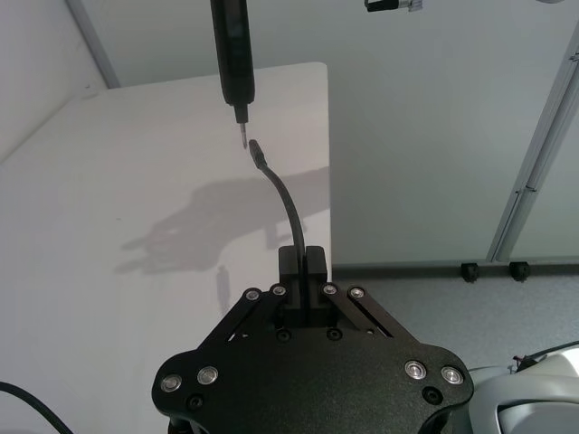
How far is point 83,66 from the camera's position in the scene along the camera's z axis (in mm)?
812

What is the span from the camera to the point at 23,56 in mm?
655

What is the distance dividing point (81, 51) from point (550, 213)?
1.34 meters

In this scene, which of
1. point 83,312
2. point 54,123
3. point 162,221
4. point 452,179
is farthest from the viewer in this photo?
point 452,179

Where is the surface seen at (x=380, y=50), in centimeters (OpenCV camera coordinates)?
(20.4, -37.4, 78.5)

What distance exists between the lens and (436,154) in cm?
95.9

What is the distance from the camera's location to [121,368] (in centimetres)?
29.4

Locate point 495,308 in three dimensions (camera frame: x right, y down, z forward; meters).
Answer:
(0.702, 0.306, 1.199)

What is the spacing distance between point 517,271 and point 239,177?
1.16 metres

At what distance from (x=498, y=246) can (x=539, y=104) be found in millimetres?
482

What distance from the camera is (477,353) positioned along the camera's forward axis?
3.561ft

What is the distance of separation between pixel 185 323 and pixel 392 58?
73.2cm

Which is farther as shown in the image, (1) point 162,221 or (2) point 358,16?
(2) point 358,16

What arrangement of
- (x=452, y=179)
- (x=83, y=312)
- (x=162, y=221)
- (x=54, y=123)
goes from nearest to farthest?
(x=83, y=312) < (x=162, y=221) < (x=54, y=123) < (x=452, y=179)

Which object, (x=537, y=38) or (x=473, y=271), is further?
(x=473, y=271)

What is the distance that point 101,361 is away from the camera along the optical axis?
299 millimetres

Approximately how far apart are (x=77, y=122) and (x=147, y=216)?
41.4 centimetres

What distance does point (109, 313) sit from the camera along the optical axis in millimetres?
338

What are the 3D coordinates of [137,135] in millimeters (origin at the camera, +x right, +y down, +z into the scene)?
(-283, -157, 666)

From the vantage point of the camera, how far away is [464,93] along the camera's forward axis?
33.16 inches

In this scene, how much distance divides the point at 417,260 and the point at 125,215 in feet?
3.39

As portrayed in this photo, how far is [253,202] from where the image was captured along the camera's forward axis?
469 mm

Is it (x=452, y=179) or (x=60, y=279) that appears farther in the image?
(x=452, y=179)
